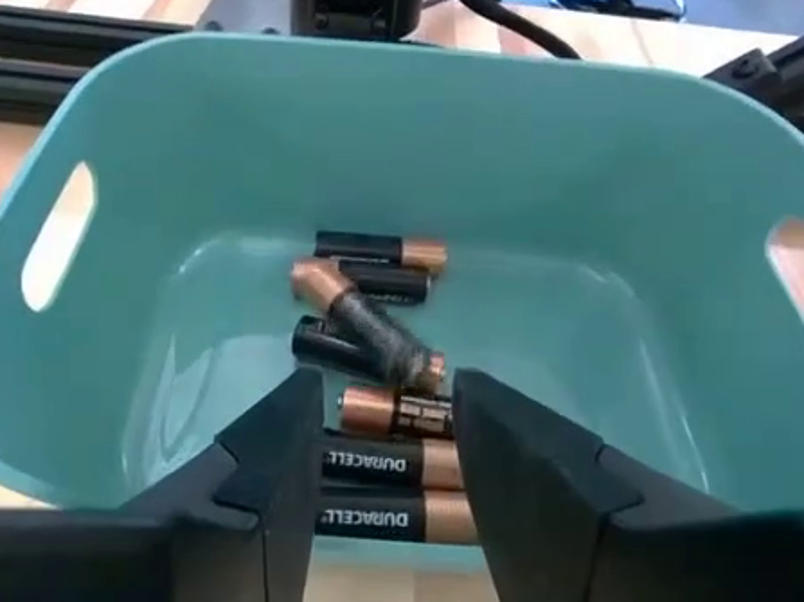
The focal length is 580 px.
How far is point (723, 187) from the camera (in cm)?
18.7
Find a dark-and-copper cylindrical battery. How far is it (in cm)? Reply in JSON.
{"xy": [371, 248], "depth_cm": 21.8}
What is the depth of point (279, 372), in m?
0.19
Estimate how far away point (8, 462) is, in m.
0.10
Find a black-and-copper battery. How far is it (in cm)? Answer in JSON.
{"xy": [427, 518], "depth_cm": 15.3}
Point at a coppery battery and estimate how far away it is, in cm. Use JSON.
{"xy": [410, 369], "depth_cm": 17.7}
